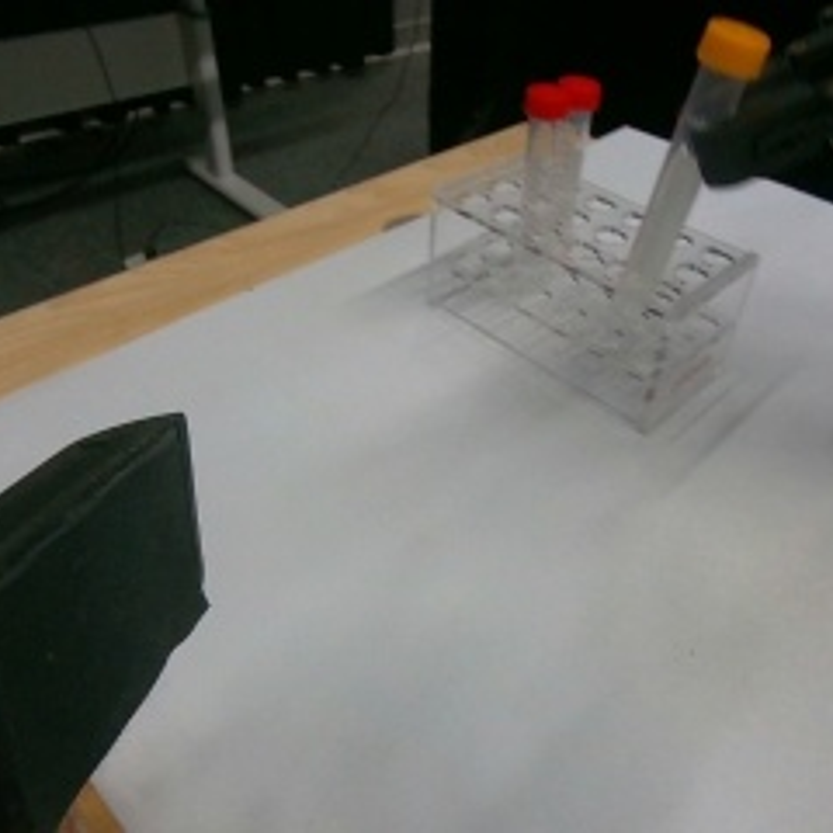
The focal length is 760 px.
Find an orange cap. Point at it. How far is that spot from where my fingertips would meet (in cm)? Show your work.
Where the fingertips would meet: pixel (553, 467), depth ≈ 11.4 cm
Orange cap: pixel (730, 43), depth ≈ 23.9 cm
Forward = object depth - fingertip depth = 23.9 - 11.4 = 12.5 cm
Right of the fingertips ≈ 6.7 cm
Down from the fingertips ≈ -12.7 cm
Total distance = sqrt(forward^2 + right^2 + down^2) = sqrt(12.5^2 + 6.7^2 + (-12.7)^2) = 19.0 cm
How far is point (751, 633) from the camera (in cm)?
29.5
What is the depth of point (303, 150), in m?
2.05
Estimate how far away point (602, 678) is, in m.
0.28
